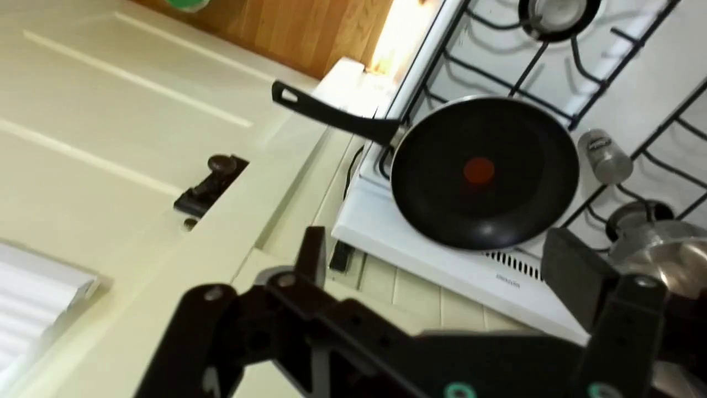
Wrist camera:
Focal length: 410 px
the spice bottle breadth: 47 millimeters
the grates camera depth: 575 millimeters
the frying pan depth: 625 millimeters
